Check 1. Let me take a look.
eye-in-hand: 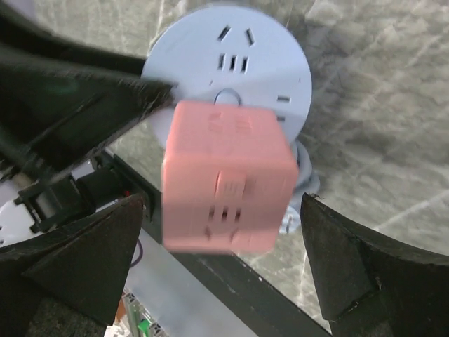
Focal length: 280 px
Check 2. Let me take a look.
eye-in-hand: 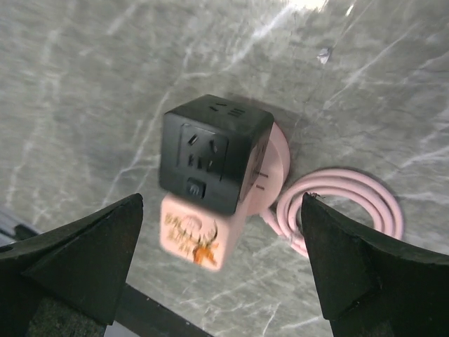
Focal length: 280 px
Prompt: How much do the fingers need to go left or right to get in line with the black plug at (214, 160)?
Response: 0.4 centimeters to the left

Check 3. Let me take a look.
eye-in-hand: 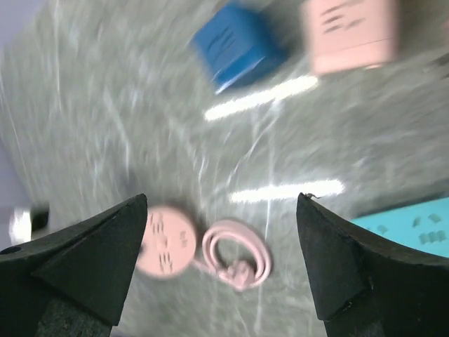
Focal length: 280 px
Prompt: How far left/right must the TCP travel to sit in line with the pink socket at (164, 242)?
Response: 9.7 centimeters to the left

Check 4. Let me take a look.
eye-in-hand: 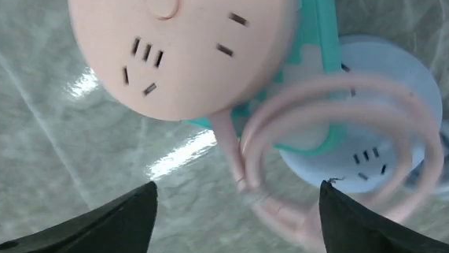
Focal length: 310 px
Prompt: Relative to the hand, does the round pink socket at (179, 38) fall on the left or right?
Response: left

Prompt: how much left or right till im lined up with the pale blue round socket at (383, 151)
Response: 9.1 centimeters to the right

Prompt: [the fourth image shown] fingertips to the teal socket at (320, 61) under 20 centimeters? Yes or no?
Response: yes

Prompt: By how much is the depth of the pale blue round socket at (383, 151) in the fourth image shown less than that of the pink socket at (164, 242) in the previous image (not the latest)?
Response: 23.7 centimeters

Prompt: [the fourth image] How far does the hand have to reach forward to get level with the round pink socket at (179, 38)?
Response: 4.2 centimeters

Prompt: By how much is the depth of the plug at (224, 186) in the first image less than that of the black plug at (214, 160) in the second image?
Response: 5.1 centimeters

